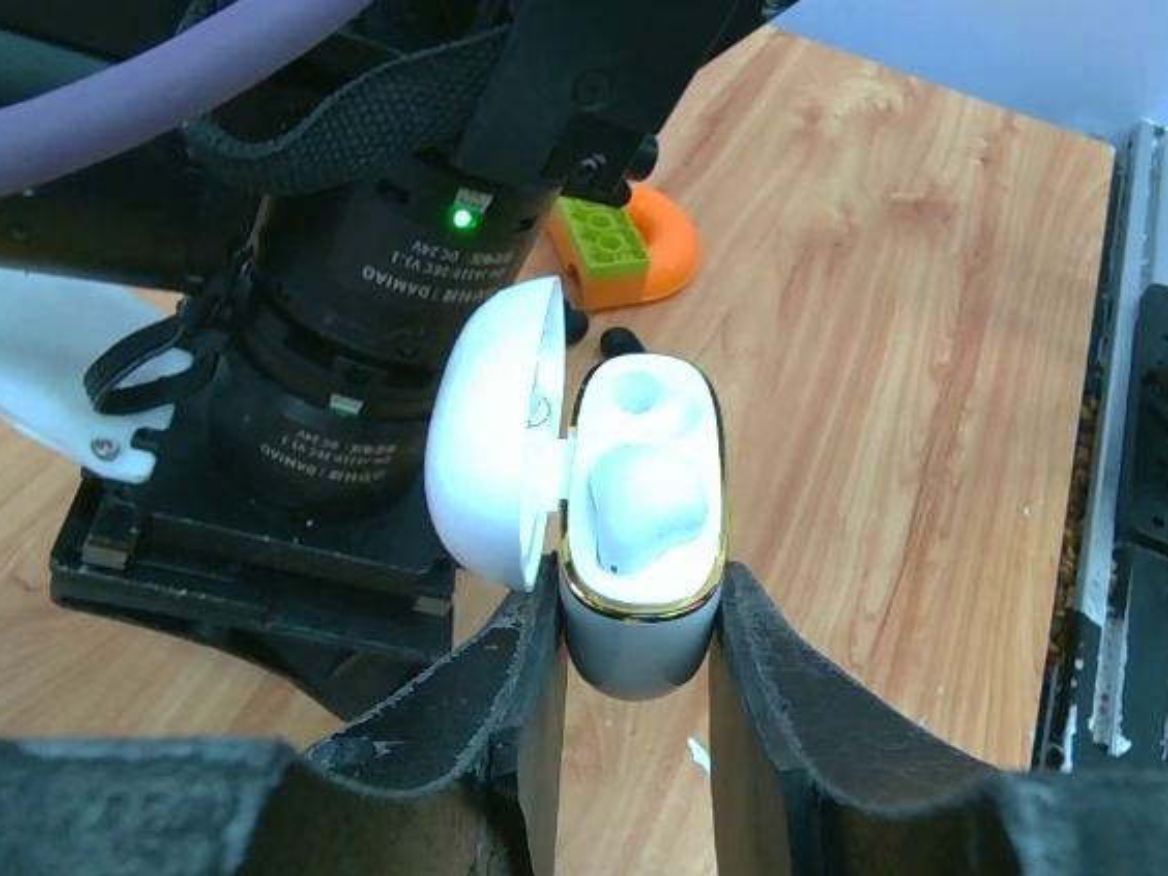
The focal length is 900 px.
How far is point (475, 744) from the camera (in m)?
0.077
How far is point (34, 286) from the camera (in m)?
0.215
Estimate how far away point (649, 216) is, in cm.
47.8
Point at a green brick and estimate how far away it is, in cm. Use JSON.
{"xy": [601, 230], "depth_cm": 44.2}
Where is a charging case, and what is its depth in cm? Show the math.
Pixel: (626, 473)
Edge pixels: (438, 395), (721, 575)
Apparent size = √((721 - 438)² + (575 - 395)²) = 335 px
Actual size ≈ 4.2 cm
Distance from the camera = focal length · actual size / apparent size = 900 · 4.2 / 335 = 11.3 cm
